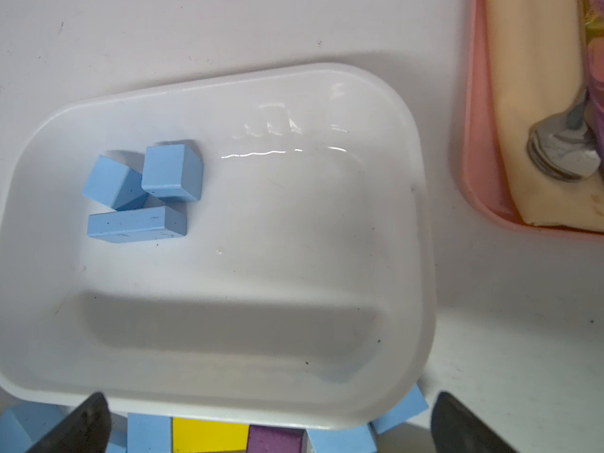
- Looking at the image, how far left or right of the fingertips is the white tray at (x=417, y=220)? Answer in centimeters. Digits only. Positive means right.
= 6.4
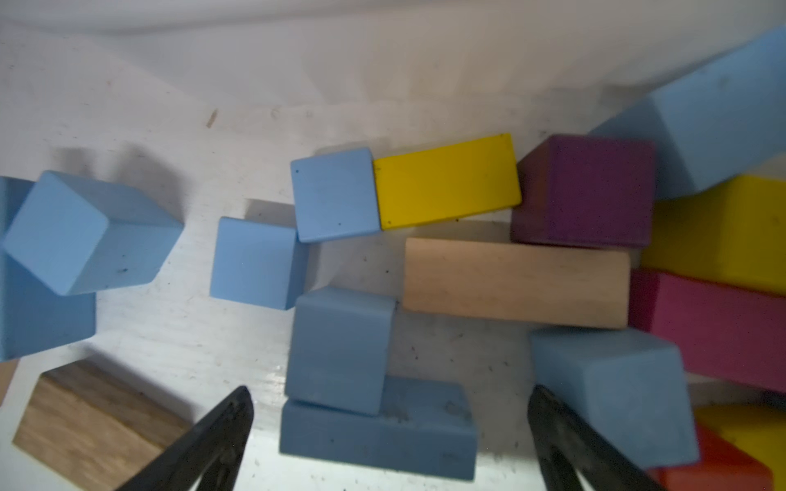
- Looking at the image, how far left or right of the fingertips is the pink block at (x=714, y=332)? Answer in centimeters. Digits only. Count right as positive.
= 10.2
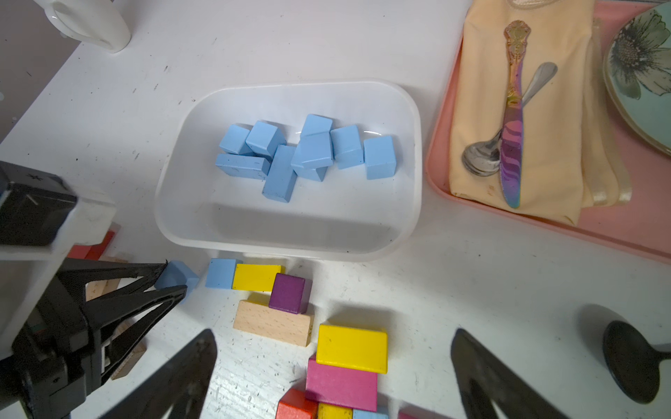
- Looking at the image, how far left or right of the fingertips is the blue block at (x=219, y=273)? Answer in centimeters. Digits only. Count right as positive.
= -12.1
